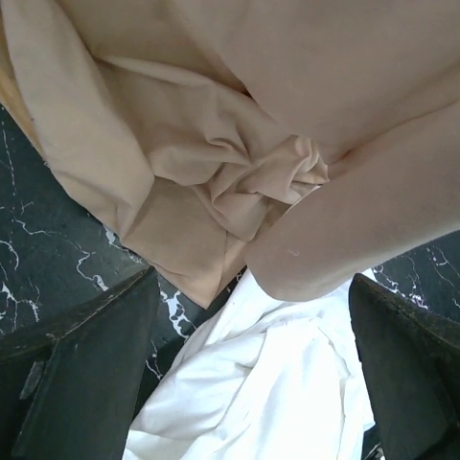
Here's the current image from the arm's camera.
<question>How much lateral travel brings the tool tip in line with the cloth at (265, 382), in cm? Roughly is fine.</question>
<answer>Best guess: 1 cm right.</answer>
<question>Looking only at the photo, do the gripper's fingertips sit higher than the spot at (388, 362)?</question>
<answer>Yes.</answer>
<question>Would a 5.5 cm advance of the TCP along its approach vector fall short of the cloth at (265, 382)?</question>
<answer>no</answer>
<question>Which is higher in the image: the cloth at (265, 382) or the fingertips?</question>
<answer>In the image, the fingertips appear higher than the cloth at (265, 382).</answer>
